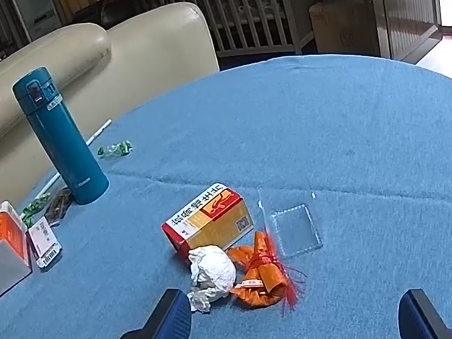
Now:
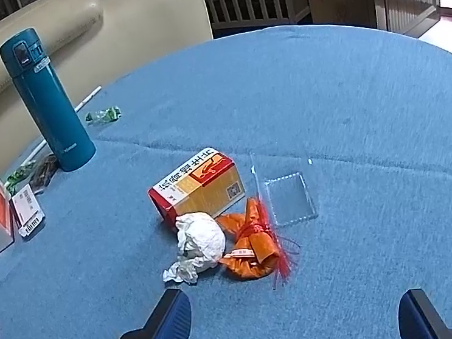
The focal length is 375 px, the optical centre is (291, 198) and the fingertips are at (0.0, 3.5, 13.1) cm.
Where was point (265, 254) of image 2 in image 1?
[273, 284]
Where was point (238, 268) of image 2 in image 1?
[248, 297]
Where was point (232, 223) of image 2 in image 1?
[242, 255]
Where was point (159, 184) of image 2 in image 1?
[172, 219]
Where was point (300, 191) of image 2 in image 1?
[306, 222]
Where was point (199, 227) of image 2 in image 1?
[211, 260]
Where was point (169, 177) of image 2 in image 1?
[181, 212]
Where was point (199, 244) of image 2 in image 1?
[211, 276]
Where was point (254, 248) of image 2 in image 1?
[263, 278]
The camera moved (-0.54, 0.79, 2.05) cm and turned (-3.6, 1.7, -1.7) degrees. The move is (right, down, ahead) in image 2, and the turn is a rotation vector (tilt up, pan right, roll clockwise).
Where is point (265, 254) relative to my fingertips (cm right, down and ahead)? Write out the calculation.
In image 1: (273, 284)
Lens distortion: small
Without the rotation = (273, 284) rotated by (3.6, -1.7, 1.7) degrees = (260, 259)
Parallax in x = 260 − 265 = -5 px, too small to triangulate
Depth ≈ 29.4 cm
Right of the camera = (x − centre x) × depth ÷ focal length = (265 − 291) × 29.4 ÷ 375 = -2.0 cm
Down from the camera = (y − centre y) × depth ÷ focal length = (254 − 198) × 29.4 ÷ 375 = 4.4 cm
Offset = (right, down, depth) − fingertips = (-2.0, 4.4, 29.4) − (0.0, 3.5, 13.1) = (-2.0, 0.9, 16.3) cm
Between the fingers? no
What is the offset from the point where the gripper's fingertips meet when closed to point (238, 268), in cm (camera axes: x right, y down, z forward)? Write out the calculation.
In image 1: (248, 297)
Lens distortion: small
Without the rotation = (248, 297) rotated by (3.6, -1.7, 1.7) degrees = (235, 271)
Parallax in x = 235 − 238 = -3 px, too small to triangulate
Depth ≈ 29.8 cm
Right of the camera ≈ -4.4 cm
Down from the camera ≈ 5.6 cm
Offset = (right, down, depth) − fingertips = (-4.4, 5.6, 29.8) − (0.0, 3.5, 13.1) = (-4.4, 2.1, 16.7) cm
Between the fingers? no
